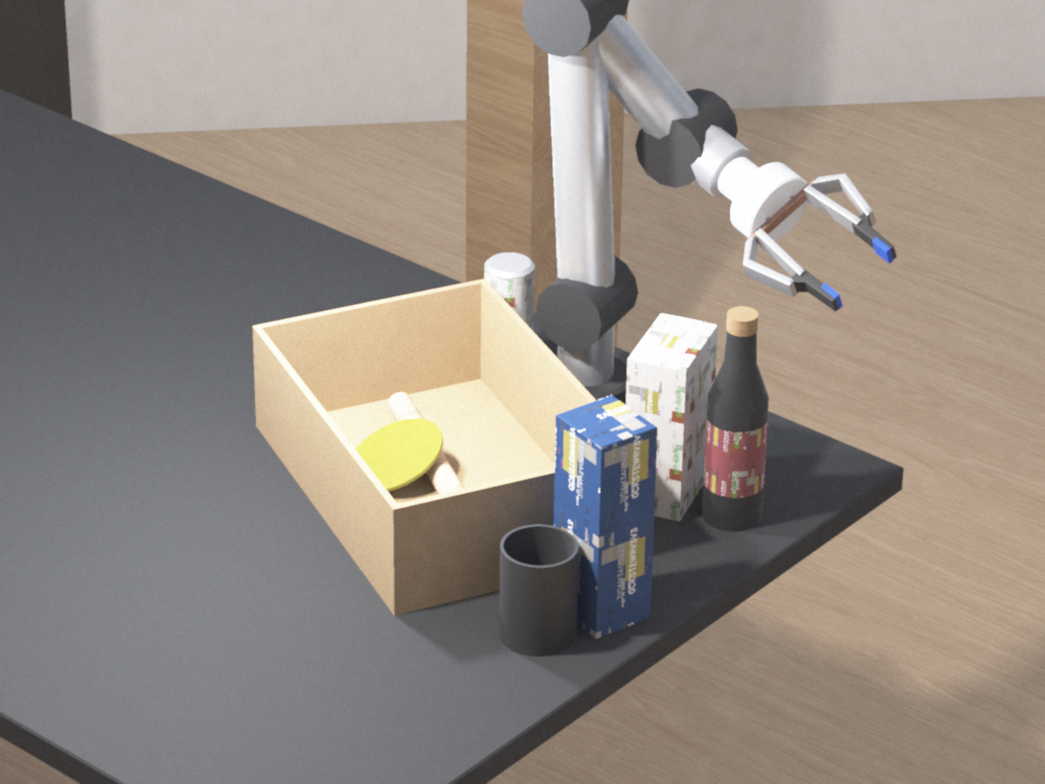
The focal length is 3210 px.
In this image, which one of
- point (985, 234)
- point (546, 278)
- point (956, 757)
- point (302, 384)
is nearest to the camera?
point (302, 384)

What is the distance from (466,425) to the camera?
3.355 m

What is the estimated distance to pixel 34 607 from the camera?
120.54 inches

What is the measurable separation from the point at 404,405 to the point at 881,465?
49.8cm

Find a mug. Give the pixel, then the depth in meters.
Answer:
(538, 590), 2.964 meters

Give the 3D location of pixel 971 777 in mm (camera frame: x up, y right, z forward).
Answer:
(-504, 587, 4201)

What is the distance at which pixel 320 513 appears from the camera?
3208mm

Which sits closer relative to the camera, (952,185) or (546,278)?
(546,278)

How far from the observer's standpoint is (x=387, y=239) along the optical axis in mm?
5481

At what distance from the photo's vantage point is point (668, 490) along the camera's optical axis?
319.2 centimetres

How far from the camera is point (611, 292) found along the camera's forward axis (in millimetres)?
3319

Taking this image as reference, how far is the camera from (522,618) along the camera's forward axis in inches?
117.45

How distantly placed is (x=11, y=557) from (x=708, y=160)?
2.632ft

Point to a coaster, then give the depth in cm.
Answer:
(401, 451), 325.6 cm

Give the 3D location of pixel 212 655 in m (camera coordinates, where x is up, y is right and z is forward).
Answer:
(-0.246, -0.290, 2.997)

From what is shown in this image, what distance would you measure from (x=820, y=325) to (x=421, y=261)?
0.688m

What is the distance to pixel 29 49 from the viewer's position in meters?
4.806

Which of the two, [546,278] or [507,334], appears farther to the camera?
[546,278]

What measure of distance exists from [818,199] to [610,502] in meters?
0.445
